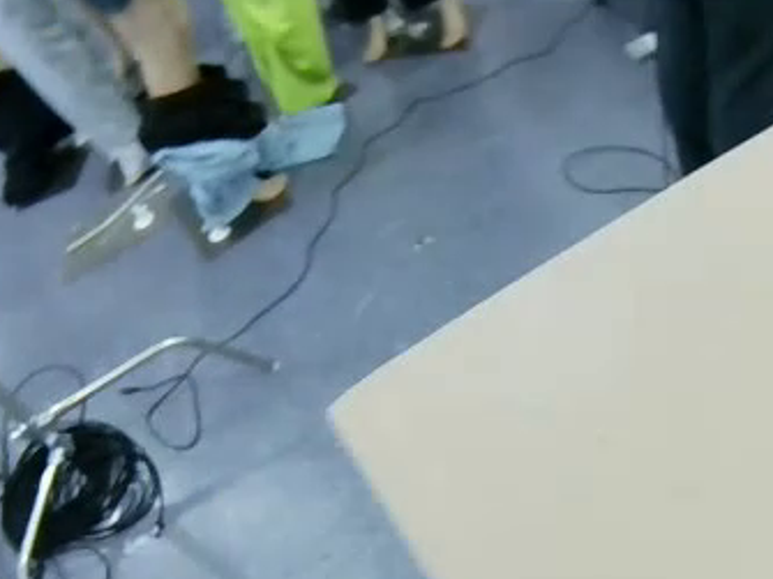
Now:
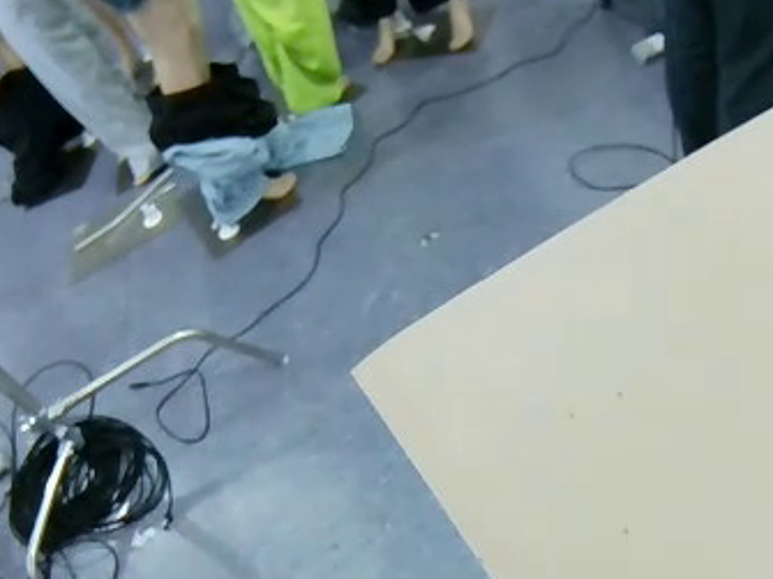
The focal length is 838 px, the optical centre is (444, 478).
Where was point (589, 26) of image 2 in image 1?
[583, 24]
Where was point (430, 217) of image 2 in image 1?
[422, 220]
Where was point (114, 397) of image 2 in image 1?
[105, 403]
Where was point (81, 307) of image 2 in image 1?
[72, 310]
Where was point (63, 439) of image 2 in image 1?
[53, 446]
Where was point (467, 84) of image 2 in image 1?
[459, 83]
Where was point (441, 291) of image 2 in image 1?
[433, 296]
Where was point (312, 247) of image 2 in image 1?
[304, 250]
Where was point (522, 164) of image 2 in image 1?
[515, 166]
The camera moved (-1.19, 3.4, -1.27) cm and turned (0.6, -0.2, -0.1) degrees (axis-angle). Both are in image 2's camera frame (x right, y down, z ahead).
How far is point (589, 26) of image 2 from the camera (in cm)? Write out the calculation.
Match in image 1: (583, 24)
Lens distortion: too large to triangulate
Depth ≈ 223.5 cm
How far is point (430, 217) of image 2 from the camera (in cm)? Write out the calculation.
Match in image 1: (422, 220)
Lens distortion: too large to triangulate
Depth ≈ 198.8 cm
